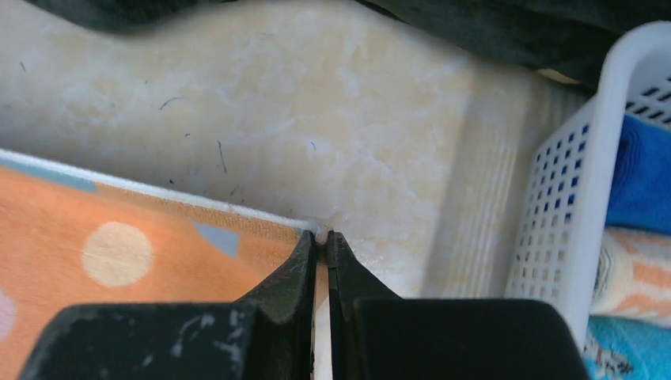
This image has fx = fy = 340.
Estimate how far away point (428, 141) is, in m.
0.26
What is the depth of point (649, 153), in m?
0.19
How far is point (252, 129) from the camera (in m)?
0.25
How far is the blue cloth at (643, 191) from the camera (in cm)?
20.5
